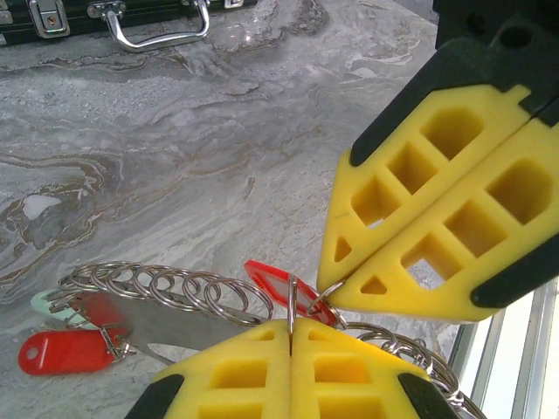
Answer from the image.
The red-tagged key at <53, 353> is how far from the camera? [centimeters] I'd estimate 17.7cm.
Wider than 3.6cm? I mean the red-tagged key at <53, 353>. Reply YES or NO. NO
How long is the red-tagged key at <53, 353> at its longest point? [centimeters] I make the red-tagged key at <53, 353> about 4.5cm.
